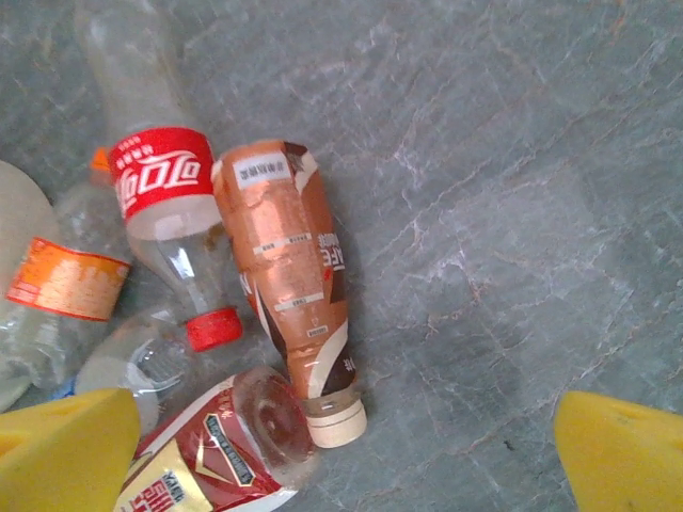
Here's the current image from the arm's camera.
<question>To shift a zoomed-in viewing window from the cream cap @ (337, 425) over to the red-labelled cola bottle @ (161, 176), would the window move right or left?</question>
<answer>left</answer>
<question>To get the red-labelled cola bottle @ (161, 176) out of the picture by the shortest sideways route, do I slide it left or right?</question>
<answer>left</answer>
<question>To approach the red-and-gold bottle @ (212, 459) from its side facing away from the gripper, should you come in from the left or right, in the camera's view?</question>
<answer>left</answer>
<question>Which word wrongly describes where the cream cap @ (337, 425) is relative to the red-and-gold bottle @ (212, 459), left or right?</question>
<answer>left</answer>
